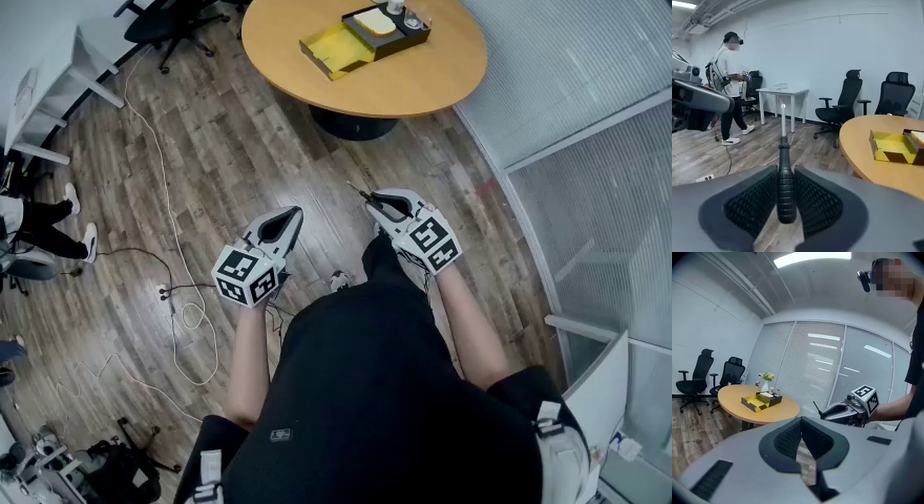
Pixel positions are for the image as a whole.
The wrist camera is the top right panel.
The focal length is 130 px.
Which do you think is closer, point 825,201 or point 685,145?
point 825,201

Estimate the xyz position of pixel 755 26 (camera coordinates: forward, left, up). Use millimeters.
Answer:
(2490, 1070, 2503)

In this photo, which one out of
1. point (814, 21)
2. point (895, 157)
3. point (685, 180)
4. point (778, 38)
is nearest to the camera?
point (895, 157)

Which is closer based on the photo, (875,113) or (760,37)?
(875,113)

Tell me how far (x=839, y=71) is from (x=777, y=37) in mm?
1586

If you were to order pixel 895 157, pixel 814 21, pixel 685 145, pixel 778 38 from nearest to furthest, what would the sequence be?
pixel 895 157, pixel 685 145, pixel 814 21, pixel 778 38

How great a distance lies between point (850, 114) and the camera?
6.157 ft

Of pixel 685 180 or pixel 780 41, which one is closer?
pixel 685 180

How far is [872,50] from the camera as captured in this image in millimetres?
1730

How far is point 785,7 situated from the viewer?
202.7 cm

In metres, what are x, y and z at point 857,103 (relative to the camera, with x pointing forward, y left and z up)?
(2.166, -1.080, 0.386)

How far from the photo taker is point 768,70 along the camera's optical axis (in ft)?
9.027

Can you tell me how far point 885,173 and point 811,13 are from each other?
9.075ft

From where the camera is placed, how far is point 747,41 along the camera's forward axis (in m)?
2.736

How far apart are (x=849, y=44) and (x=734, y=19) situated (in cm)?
340.0

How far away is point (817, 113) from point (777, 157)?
0.983 m

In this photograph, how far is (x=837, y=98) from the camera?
2300 mm

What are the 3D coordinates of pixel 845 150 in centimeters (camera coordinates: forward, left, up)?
(58.0, -22.1, -11.6)

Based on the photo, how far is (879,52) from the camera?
5.552 ft

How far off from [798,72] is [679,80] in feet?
8.312

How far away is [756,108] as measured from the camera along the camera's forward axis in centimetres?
309.3

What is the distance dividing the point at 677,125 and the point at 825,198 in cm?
27.3

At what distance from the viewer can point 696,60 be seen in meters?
4.214
